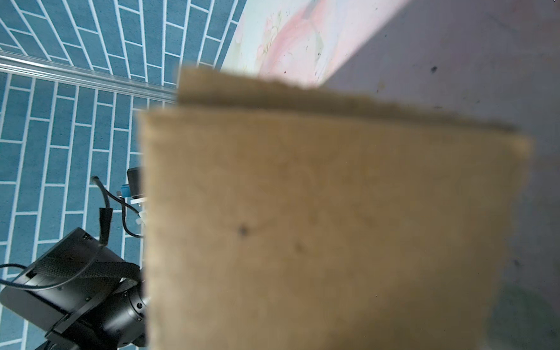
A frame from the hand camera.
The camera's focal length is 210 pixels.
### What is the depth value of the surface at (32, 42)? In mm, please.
507 millimetres.

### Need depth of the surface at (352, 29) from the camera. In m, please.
0.172 metres, roughly.

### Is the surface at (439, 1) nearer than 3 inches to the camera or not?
no

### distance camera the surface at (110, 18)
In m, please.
The camera is 0.460 metres from the surface at (110, 18).

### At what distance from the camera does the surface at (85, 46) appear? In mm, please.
Close to 529 millimetres.

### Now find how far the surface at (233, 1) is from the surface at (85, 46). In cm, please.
Looks like 38.2 centimetres.

